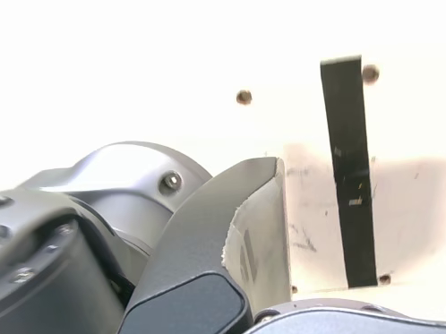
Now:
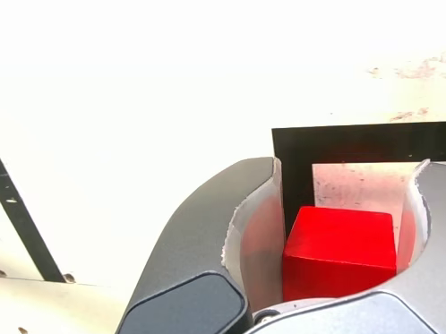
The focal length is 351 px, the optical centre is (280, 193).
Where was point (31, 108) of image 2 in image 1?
[442, 93]
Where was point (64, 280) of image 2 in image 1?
[376, 284]
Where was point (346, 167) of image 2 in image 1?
out of view
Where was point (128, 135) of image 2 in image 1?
out of view
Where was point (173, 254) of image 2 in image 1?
on the gripper
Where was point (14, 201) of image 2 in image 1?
[360, 202]
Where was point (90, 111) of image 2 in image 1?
out of view
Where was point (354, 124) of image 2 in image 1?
out of view
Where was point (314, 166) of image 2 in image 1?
out of view
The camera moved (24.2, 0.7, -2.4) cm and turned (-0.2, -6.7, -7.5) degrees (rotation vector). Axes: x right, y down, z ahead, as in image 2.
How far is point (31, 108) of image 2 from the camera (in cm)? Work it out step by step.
Same point in image 1: (442, 93)
Lens distortion: small
Without the rotation = (442, 93) rotated by (0.2, 6.7, 7.5) degrees = (508, 111)
Disparity in x = 508 - 31 = 477 px
Pixels from centre = 508 - 280 = 228 px
Depth = (focal length * move right - pixels from centre * move ahead) / disparity = (351 * 24.2 - 228 * (-2.4)) / 477 = (8494.2 - (-547.2)) / 477 = 9041.4 / 477 = 19.0 cm
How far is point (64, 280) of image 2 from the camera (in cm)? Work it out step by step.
Same point in image 1: (376, 284)
Lens distortion: small
Without the rotation = (376, 284) rotated by (0.2, 6.7, 7.5) degrees = (408, 301)
Disparity in x = 408 - 64 = 344 px
Pixels from centre = 408 - 280 = 128 px
Depth = (focal length * move right - pixels from centre * move ahead) / disparity = (351 * 24.2 - 128 * (-2.4)) / 344 = (8494.2 - (-307.2)) / 344 = 8801.4 / 344 = 25.6 cm
